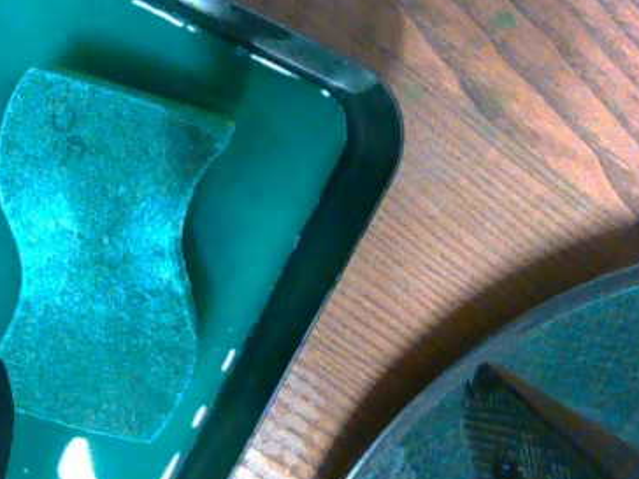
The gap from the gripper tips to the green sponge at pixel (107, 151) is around 4.0 in.
